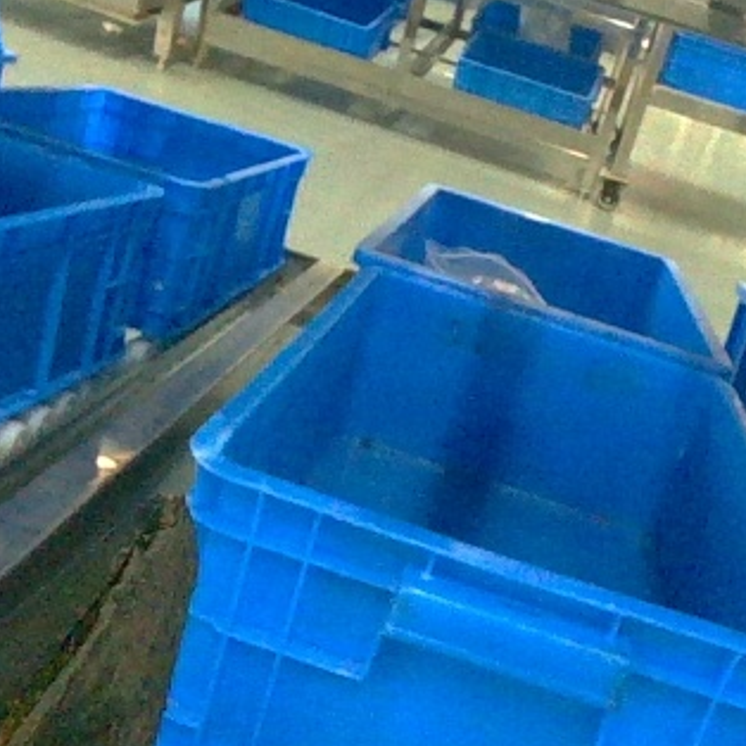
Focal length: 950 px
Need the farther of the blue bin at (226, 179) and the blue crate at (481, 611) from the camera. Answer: the blue bin
